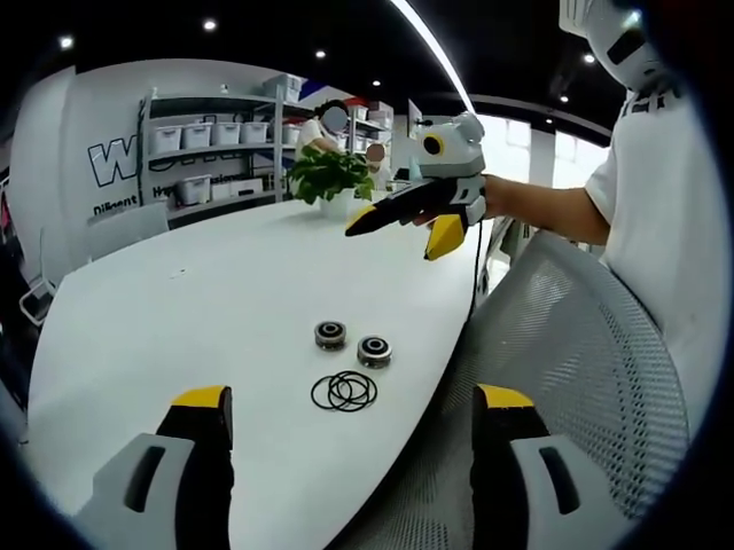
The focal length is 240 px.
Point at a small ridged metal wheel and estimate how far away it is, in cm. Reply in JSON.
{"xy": [329, 332], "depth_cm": 30.1}
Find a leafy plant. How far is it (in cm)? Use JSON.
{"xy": [322, 174], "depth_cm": 86.1}
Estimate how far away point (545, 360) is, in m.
0.15
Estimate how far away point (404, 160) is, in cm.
518.5
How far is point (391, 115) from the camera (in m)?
4.21
